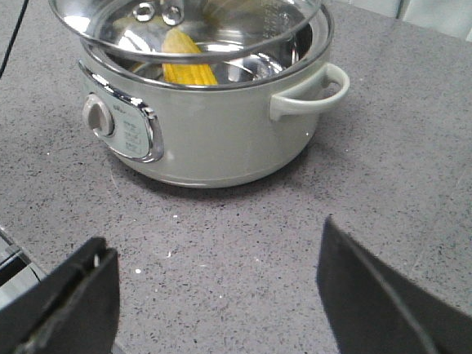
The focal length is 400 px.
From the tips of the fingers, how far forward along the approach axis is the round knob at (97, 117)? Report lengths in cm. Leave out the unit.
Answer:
24
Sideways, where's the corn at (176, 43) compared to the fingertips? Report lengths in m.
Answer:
left 0.04
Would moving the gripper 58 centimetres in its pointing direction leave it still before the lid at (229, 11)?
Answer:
no
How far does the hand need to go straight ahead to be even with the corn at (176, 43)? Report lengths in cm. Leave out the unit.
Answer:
36
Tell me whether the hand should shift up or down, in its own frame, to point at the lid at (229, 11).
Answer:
up
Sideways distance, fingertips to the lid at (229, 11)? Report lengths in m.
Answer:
right 0.02
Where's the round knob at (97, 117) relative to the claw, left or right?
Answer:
left
